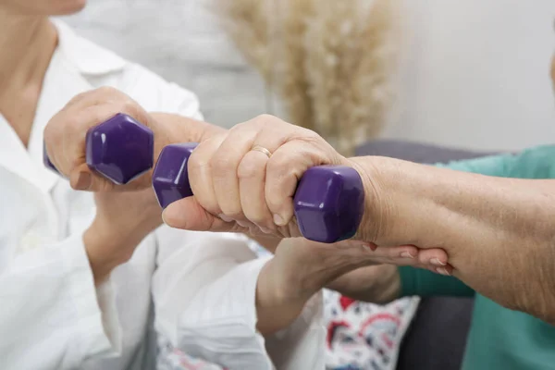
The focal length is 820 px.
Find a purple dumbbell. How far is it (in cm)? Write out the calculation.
Pixel: (312, 197)
Edge pixels: (154, 171), (362, 210)
Span in pixels = √((362 − 154)² + (210 − 171)²) = 212 px
True span ≈ 16.5 cm
Distance = focal length × true span ÷ span in pixels = 820 × 16.5 ÷ 212 = 63.8 cm
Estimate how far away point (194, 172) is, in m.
0.681
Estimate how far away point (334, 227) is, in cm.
64.0
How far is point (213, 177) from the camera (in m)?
0.675
